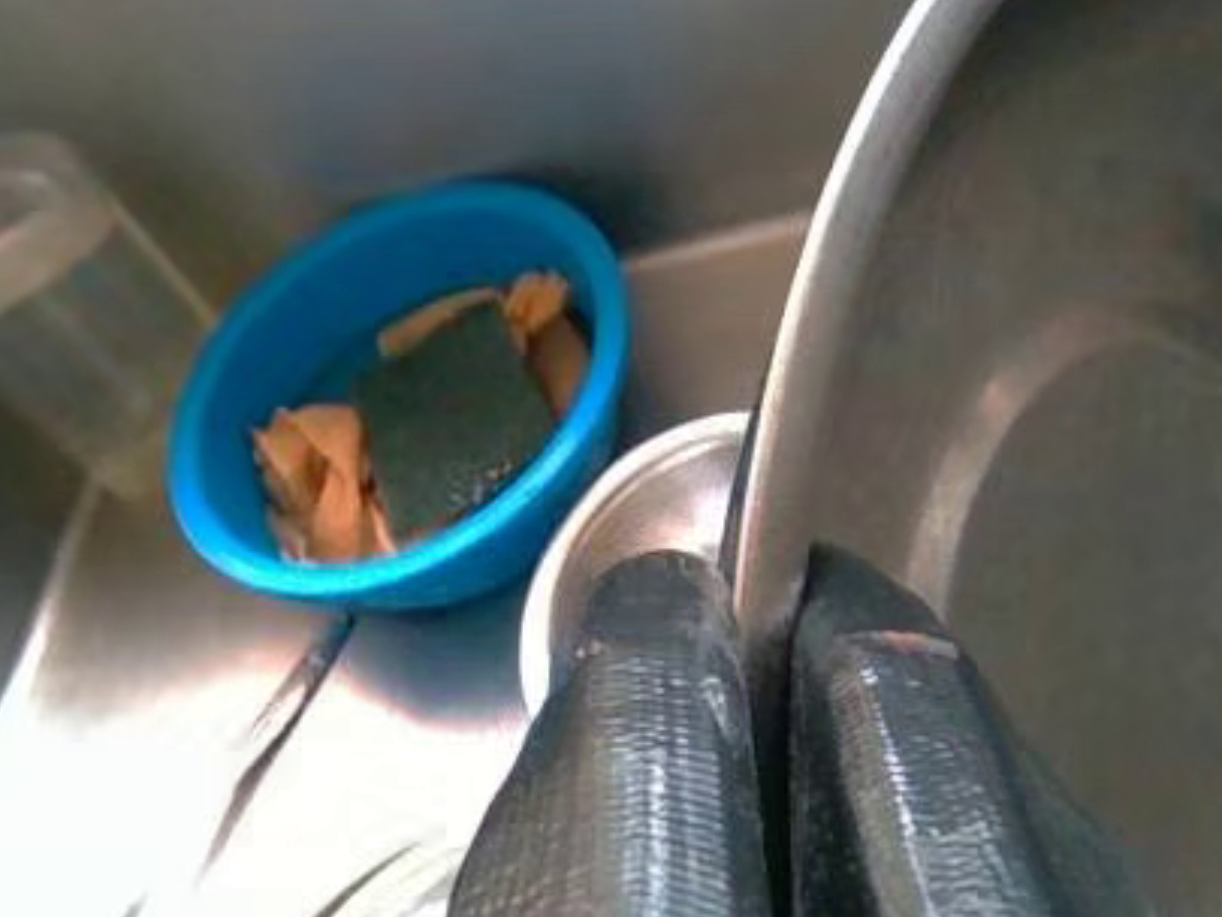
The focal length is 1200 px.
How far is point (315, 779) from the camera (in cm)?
36.9
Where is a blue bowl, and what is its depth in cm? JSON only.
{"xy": [294, 342], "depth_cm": 43.1}
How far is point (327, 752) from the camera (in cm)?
37.3
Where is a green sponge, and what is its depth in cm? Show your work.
Location: (454, 411)
Edge pixels: (372, 459), (532, 380)
Apparent span = sqrt((532 - 372)**2 + (459 - 380)**2) = 178 px
Actual span ~ 6.1 cm
Distance from the camera = focal length * actual span / apparent span = 1200 * 6.1 / 178 = 41.1 cm
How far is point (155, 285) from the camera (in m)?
0.425
